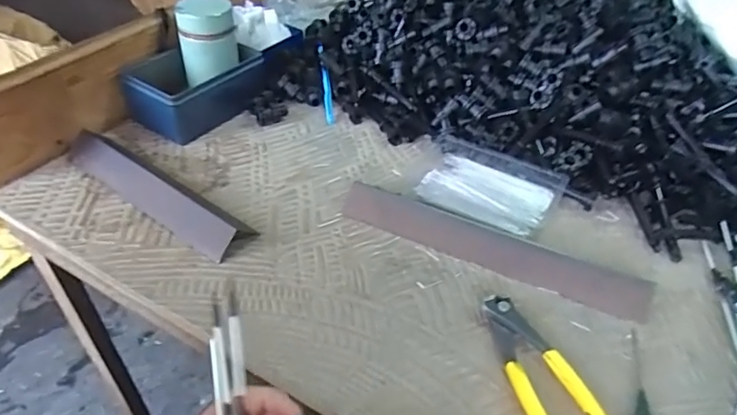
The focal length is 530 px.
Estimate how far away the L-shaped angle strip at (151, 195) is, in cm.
53.5
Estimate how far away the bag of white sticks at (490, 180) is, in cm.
54.9
